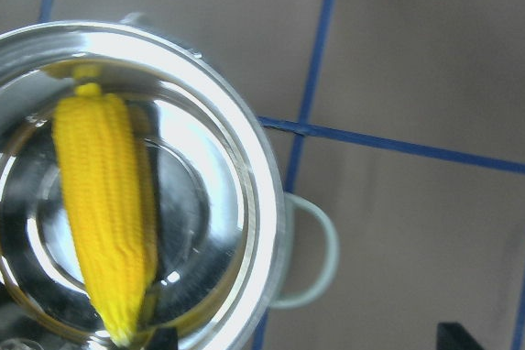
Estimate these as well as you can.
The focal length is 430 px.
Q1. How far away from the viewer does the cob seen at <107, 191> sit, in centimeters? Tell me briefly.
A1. Relative to the camera, the cob seen at <107, 191> sits at a depth of 27.7 centimeters.

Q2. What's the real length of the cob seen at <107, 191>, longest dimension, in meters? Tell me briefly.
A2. Tip to tip, the cob seen at <107, 191> measures about 0.172 meters.

